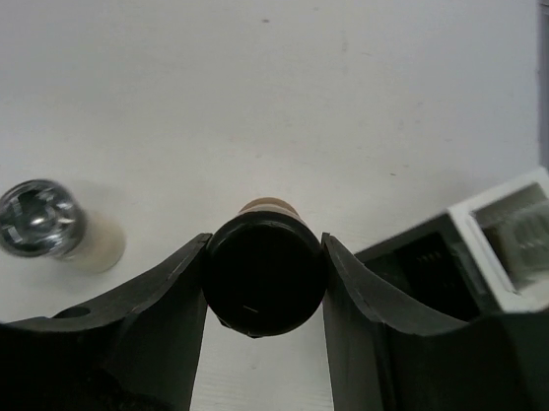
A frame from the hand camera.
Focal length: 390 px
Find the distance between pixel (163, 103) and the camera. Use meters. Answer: 0.477 m
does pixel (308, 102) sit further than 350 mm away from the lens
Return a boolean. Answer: true
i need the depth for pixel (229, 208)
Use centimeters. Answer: 44.6 cm
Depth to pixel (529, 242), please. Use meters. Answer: 0.280 m
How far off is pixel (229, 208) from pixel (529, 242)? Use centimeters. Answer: 29.4 cm
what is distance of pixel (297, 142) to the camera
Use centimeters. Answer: 47.4 cm
